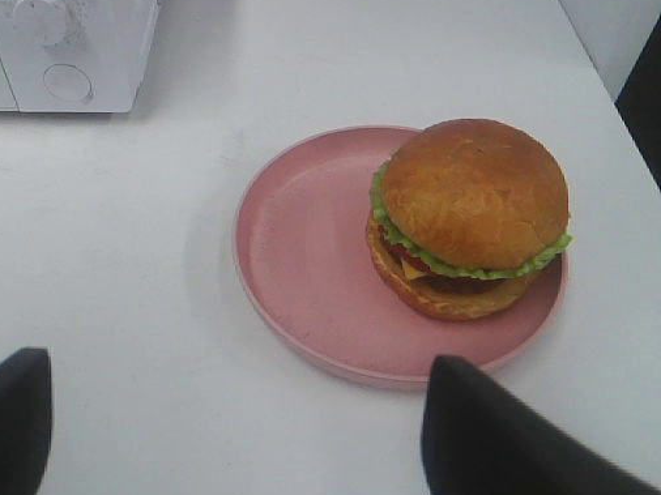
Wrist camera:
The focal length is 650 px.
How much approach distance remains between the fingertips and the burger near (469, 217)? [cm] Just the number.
21.6
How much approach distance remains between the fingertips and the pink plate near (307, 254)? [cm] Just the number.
29.5
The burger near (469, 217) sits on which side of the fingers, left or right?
right
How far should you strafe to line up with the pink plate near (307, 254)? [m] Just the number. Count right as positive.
+0.049
